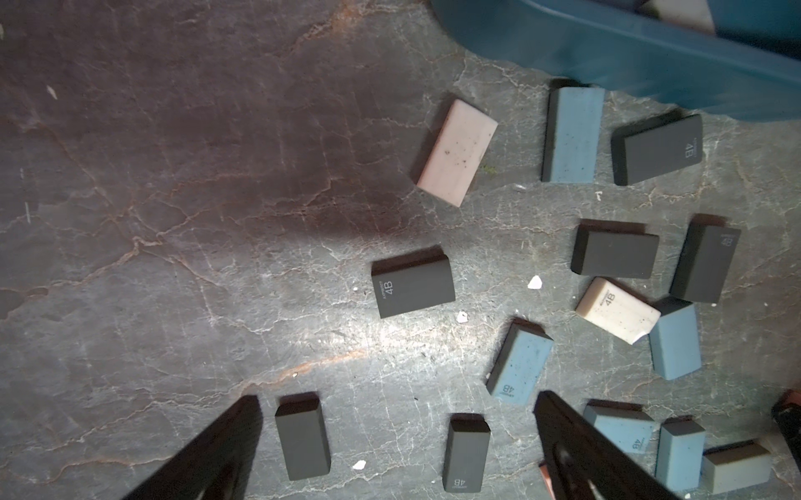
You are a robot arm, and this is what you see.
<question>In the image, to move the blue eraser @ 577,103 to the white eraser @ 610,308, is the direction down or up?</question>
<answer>down</answer>
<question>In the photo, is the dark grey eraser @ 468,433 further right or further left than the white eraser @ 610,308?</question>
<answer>left</answer>
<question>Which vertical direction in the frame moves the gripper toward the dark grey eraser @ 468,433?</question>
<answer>down</answer>
